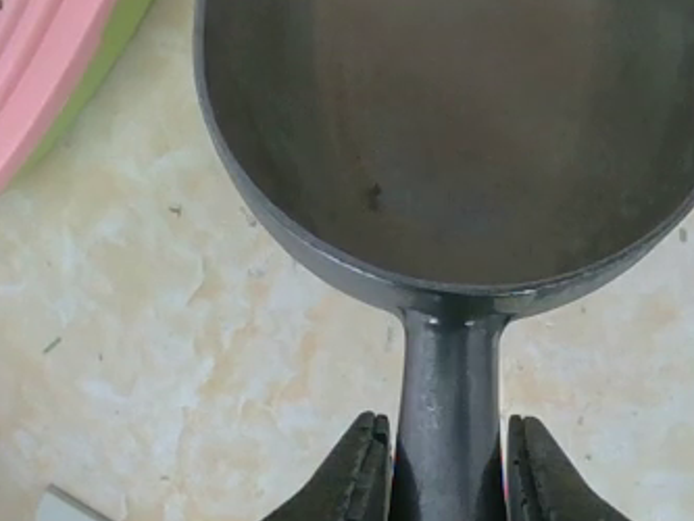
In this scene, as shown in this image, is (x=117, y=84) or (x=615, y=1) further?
(x=117, y=84)

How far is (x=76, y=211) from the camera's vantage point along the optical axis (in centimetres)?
44.9

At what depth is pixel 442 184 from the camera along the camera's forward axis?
0.146 m

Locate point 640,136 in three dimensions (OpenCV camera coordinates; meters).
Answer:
(0.047, -0.020, 0.142)

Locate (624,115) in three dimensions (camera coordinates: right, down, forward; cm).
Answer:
(4.6, -2.4, 14.6)

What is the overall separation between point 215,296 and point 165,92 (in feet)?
0.306

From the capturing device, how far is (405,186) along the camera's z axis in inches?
5.74

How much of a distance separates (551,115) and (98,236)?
1.095ft

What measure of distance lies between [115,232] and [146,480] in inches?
5.19

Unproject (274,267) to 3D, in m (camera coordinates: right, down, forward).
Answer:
(-0.031, 0.004, 0.410)

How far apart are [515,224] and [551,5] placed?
0.043 m

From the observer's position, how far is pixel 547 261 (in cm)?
13.3

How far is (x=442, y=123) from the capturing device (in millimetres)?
151

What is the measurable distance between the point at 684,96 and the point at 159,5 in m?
0.303

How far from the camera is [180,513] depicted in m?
0.473

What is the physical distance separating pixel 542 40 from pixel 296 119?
4.5 centimetres

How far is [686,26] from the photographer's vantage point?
14.6 cm

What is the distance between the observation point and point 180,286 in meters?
0.434

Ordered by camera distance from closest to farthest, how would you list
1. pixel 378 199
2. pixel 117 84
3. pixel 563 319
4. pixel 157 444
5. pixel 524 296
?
pixel 524 296, pixel 378 199, pixel 563 319, pixel 117 84, pixel 157 444

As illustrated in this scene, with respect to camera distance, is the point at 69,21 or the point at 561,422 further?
the point at 561,422

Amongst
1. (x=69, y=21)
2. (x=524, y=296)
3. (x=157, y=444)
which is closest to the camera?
(x=524, y=296)

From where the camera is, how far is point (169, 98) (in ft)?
1.348

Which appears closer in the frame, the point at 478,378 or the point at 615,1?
the point at 478,378
